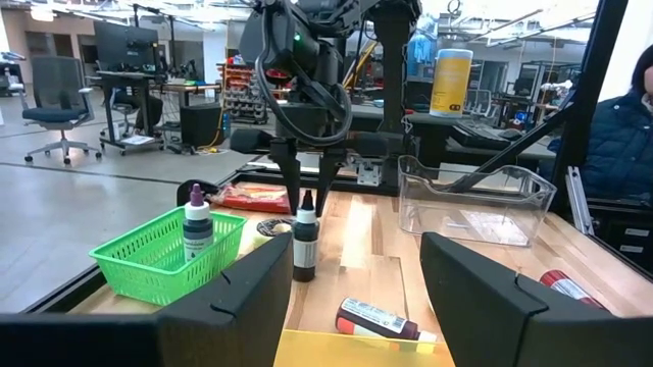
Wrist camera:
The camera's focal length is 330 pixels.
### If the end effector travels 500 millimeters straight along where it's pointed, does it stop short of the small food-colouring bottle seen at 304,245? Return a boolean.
false

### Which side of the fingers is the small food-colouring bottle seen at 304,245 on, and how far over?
left by 4.2 centimeters

